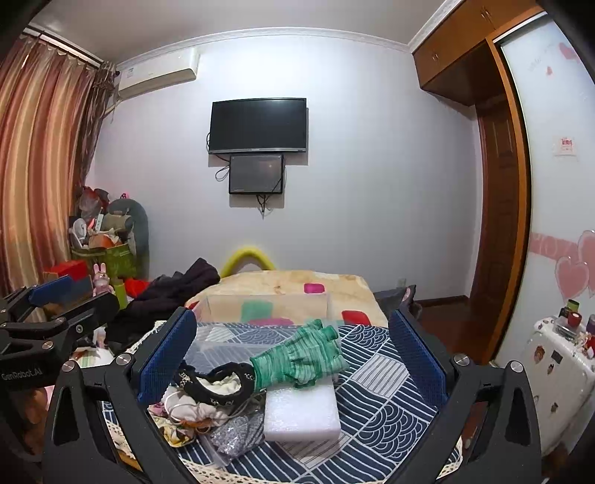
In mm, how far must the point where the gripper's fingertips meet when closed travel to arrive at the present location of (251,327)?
353

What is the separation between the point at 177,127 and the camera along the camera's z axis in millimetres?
1532

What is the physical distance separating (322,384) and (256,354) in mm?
103

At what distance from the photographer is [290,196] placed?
5.436 ft

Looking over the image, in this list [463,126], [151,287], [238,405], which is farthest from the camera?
[463,126]

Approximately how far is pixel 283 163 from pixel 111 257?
4.665 ft

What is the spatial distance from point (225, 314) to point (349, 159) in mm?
1520

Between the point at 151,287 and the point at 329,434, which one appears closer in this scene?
the point at 329,434

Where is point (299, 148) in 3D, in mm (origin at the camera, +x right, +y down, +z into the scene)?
(64, -705, 1529)

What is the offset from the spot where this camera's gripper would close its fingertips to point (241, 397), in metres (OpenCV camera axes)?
(-0.057, 0.134, 0.090)

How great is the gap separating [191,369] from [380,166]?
177.7cm

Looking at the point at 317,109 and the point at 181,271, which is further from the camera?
the point at 181,271

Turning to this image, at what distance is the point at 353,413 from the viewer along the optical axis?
0.234m

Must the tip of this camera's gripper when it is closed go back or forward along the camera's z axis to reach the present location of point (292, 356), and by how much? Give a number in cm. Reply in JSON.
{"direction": "forward", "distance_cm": 12.0}

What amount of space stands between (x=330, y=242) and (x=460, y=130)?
171.2 cm

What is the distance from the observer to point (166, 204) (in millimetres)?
1650

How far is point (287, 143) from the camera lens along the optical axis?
4.984 feet

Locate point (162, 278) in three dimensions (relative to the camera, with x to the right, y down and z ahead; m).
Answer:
(-0.683, 0.162, 1.085)

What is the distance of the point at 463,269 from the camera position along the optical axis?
5.876ft

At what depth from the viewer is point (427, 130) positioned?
1545 millimetres

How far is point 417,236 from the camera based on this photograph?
1724 mm

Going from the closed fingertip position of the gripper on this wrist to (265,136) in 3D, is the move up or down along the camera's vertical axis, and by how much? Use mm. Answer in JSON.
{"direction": "up", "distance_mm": 828}

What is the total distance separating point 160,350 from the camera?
0.242ft

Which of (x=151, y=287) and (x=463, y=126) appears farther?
(x=463, y=126)

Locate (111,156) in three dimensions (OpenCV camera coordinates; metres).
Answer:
(-1.693, -0.858, 1.544)

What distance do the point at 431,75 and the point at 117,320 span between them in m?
2.609

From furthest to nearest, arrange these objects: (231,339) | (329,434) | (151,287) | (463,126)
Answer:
(463,126) → (151,287) → (231,339) → (329,434)
